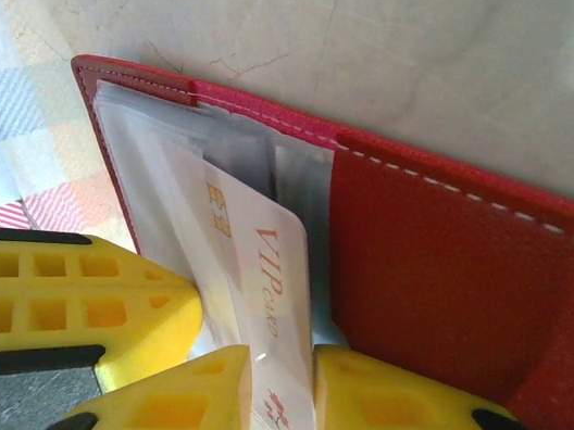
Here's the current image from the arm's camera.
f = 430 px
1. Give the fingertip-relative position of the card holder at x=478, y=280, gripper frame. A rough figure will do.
right: 3 centimetres / up: 4 centimetres / back: 2 centimetres
